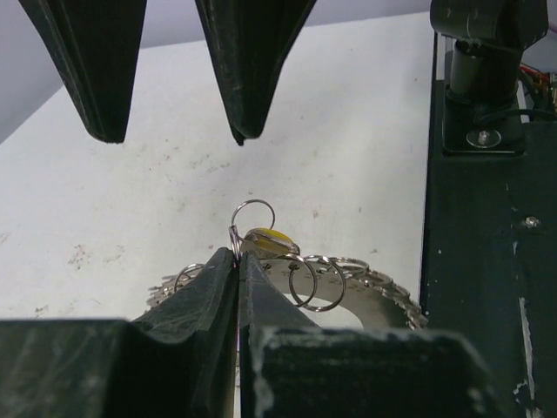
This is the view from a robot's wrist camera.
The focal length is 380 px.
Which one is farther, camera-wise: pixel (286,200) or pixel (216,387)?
pixel (286,200)
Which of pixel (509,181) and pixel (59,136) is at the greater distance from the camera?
pixel (59,136)
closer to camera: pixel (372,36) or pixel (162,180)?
pixel (162,180)
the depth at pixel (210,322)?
3.0 in
